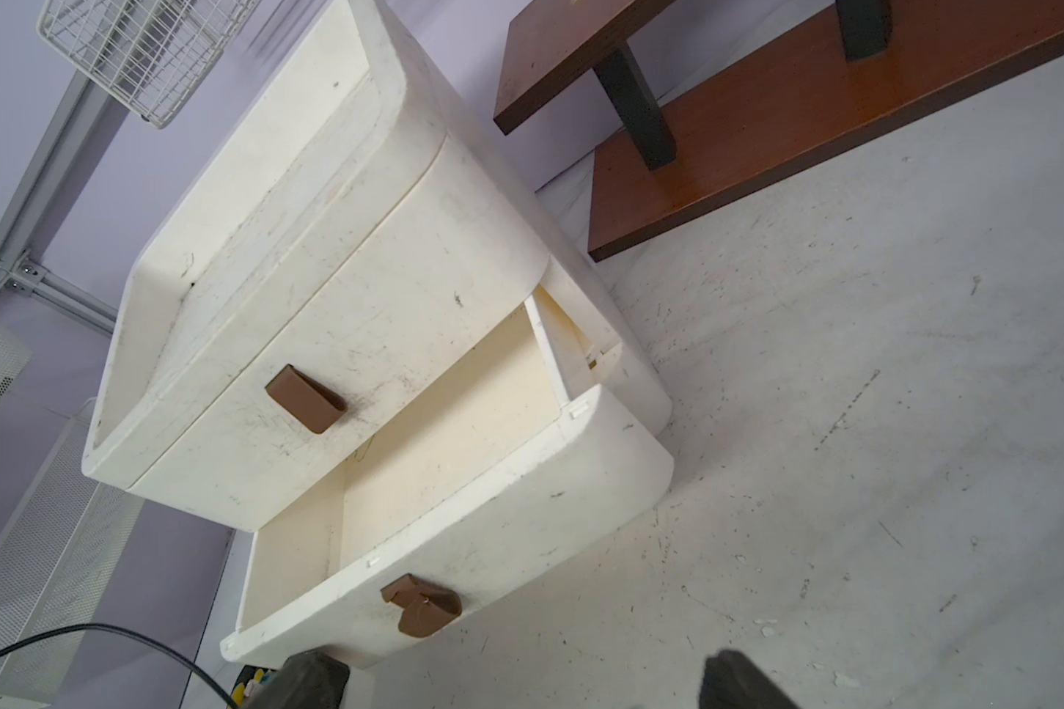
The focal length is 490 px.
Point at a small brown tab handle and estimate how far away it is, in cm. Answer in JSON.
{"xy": [427, 603], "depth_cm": 24.9}
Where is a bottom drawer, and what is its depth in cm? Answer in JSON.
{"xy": [500, 474], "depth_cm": 22.4}
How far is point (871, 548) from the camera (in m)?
0.243
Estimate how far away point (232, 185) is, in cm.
35.5
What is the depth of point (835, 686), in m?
0.228
